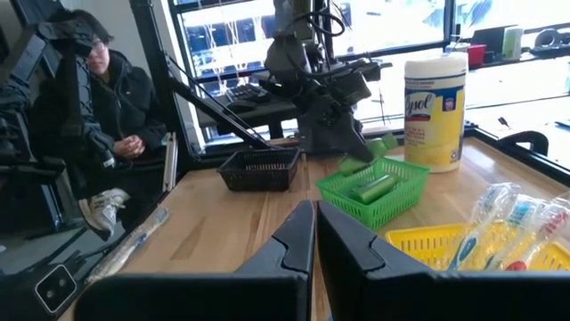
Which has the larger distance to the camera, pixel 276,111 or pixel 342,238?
Pixel 276,111.
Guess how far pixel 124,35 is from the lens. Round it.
2.5 meters.
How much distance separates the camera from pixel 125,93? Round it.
Pixel 125,93 sits about 1.4 meters away.
